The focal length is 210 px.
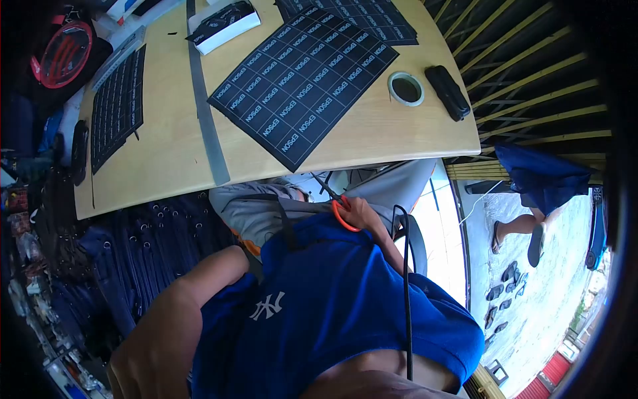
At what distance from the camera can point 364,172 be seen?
1.019 metres

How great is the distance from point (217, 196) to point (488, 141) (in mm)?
1091

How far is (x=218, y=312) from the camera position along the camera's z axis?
21.0 centimetres

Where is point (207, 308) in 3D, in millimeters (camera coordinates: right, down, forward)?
(-126, 135, 209)

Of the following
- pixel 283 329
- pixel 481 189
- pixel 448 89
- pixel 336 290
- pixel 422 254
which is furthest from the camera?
pixel 481 189

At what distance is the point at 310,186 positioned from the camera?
1024mm

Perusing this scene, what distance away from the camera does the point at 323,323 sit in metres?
0.179

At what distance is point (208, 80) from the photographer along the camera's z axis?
0.301 metres

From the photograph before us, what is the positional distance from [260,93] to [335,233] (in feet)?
1.142

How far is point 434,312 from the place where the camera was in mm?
183

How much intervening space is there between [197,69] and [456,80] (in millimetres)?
501

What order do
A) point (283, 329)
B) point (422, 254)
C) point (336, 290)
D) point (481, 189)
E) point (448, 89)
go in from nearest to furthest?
point (283, 329), point (336, 290), point (448, 89), point (422, 254), point (481, 189)

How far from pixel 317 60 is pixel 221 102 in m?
0.179

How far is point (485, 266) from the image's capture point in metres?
1.018

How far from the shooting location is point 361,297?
0.209 meters

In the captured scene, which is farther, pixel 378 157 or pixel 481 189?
pixel 481 189

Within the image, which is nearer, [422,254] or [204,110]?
[204,110]

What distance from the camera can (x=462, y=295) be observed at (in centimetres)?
104.3

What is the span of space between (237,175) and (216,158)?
5.1 centimetres

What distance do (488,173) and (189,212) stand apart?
4.427 feet

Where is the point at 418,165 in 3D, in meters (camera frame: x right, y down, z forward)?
(0.325, -0.105, 0.526)

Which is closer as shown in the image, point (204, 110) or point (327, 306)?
point (327, 306)

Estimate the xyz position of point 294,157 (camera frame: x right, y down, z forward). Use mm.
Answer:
(-19, -65, 301)
